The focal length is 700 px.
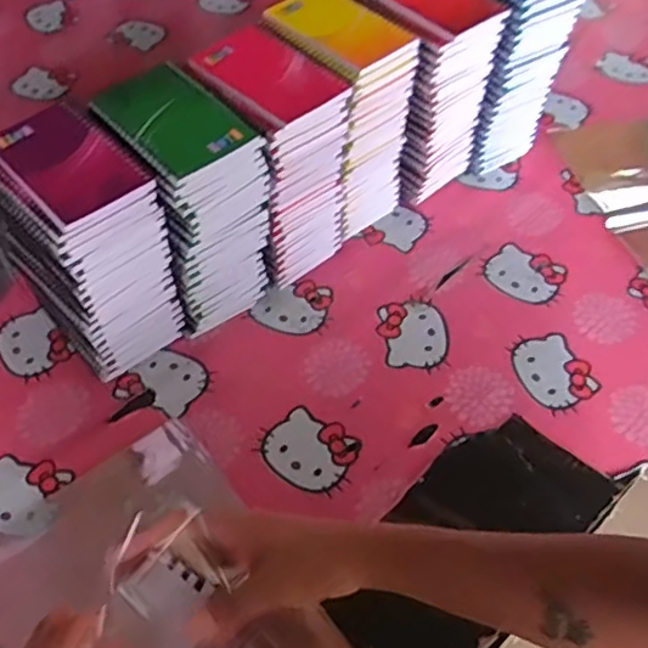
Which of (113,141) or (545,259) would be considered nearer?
(113,141)

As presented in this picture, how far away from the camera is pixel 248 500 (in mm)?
609

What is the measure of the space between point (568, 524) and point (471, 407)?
0.134 meters

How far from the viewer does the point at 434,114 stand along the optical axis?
74.5cm

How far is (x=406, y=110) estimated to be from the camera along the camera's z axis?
73.4 cm

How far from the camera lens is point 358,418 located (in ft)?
2.189

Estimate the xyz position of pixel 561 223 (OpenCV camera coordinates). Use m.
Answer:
(0.276, -0.118, 0.843)

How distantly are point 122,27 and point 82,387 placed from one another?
0.635 metres

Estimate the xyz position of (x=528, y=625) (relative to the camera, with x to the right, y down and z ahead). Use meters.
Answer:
(0.126, 0.187, 0.441)

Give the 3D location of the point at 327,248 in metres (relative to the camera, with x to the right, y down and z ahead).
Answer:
(0.003, -0.083, 0.779)

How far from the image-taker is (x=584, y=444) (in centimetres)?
67.1

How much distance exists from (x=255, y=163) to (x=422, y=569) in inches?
13.71

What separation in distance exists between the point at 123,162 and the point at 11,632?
1.240 feet

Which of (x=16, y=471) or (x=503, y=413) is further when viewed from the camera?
(x=503, y=413)

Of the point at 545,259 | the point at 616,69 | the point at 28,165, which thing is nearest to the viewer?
the point at 28,165

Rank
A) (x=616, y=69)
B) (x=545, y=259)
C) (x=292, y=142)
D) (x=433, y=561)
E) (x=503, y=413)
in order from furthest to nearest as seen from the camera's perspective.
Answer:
(x=616, y=69)
(x=545, y=259)
(x=503, y=413)
(x=292, y=142)
(x=433, y=561)

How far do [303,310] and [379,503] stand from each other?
0.737 feet

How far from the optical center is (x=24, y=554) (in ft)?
1.883

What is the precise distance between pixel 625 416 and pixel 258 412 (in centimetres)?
35.3

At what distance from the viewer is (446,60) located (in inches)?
27.21

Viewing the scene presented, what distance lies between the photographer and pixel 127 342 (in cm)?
65.4

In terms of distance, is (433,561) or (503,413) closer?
(433,561)

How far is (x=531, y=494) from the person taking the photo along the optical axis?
25.02 inches
